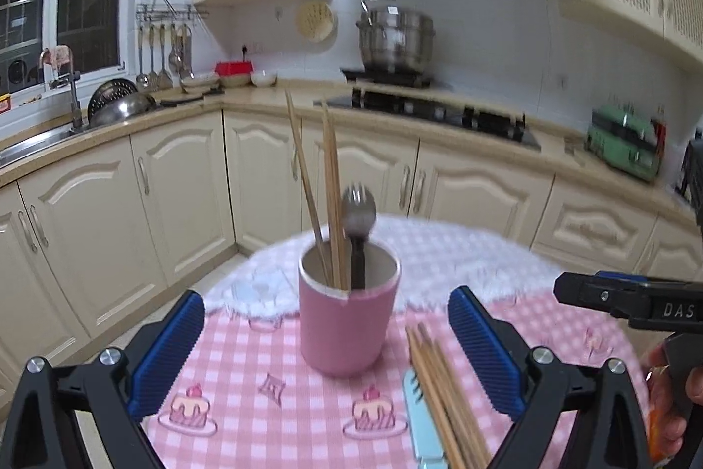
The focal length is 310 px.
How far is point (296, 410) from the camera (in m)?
0.215
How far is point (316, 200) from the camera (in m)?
1.104
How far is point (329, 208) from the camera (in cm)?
26.1
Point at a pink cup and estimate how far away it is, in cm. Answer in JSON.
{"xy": [342, 327], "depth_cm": 21.3}
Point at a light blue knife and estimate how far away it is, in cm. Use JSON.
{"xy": [425, 454], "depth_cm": 17.1}
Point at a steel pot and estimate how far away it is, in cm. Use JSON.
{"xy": [395, 36], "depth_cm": 91.3}
